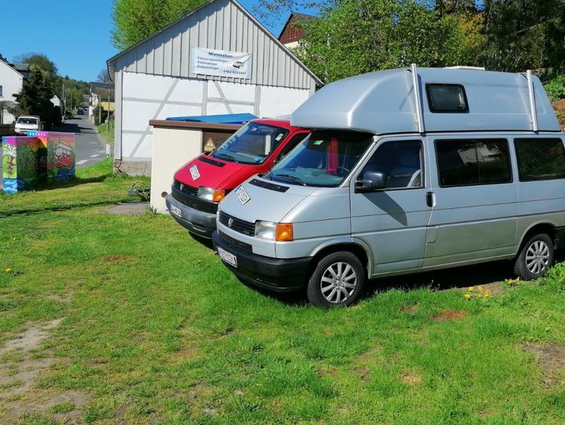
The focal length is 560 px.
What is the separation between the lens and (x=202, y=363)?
4529mm

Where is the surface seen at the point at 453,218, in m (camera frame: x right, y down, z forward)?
(1.93, 0.07, 6.22)

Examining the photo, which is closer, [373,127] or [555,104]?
[373,127]

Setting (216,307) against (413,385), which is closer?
(413,385)

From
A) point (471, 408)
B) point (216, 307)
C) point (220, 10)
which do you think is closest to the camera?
point (471, 408)

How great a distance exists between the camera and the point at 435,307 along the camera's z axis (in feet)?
18.6

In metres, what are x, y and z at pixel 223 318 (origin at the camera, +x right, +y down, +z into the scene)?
(-0.58, 1.04, 5.55)

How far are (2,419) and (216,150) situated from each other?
608cm

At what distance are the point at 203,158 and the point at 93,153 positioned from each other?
24463mm

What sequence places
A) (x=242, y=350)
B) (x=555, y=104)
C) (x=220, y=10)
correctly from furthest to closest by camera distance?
(x=220, y=10)
(x=555, y=104)
(x=242, y=350)

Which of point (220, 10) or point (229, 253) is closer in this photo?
point (229, 253)

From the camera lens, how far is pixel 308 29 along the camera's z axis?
68.0ft

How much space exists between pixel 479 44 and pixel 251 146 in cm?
1906

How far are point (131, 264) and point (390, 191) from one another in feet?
12.2

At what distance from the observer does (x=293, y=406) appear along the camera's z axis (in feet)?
12.4

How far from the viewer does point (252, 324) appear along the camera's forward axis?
5.43 meters

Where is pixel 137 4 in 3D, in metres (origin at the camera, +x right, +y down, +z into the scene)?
(-12.56, -18.08, 48.52)

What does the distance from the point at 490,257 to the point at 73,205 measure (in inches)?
365

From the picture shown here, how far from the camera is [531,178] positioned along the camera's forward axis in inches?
266

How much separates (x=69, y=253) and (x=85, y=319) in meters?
2.75

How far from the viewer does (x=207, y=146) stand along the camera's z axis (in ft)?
35.2

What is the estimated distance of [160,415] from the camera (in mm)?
3753

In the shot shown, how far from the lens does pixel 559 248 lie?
7.07 metres
